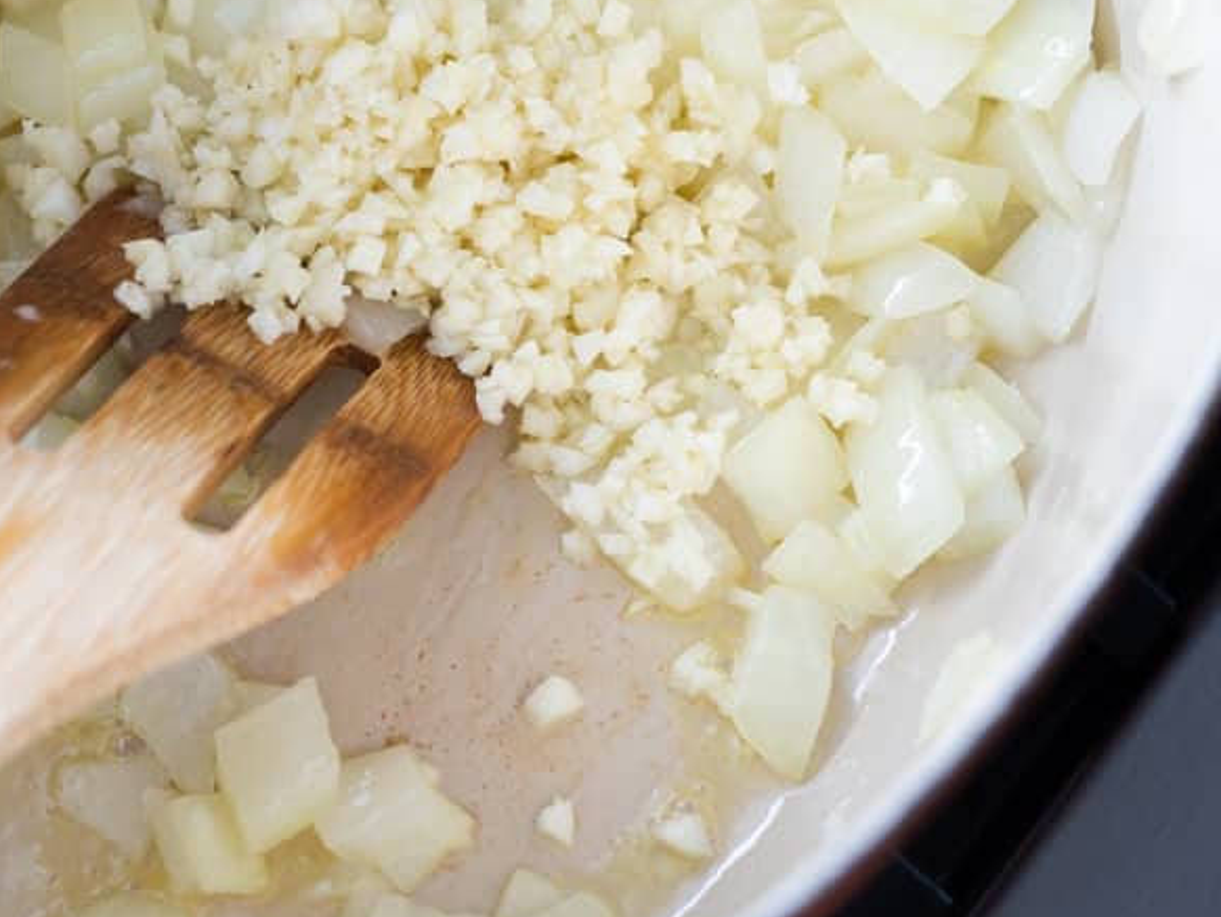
What's the as-the-crow-flies distance from the wooden spatula slot at (284, 443) to the chopped onion piece at (905, 475) in mm? Just the number. Answer: 78
How long would the chopped onion piece at (905, 475) be if I held it up to a ruler in mm? Just the number. Answer: 25
What's the grasp width for the diced onion at (277, 764) in mm? Just the number. Answer: 16
How wide must the gripper open to fit around the wooden spatula slot at (284, 443) in mm? Just the number. Answer: 5
Q: distance between the minced garlic at (510, 233) and the diced onion at (277, 764) in mm? Just the number. Answer: 70
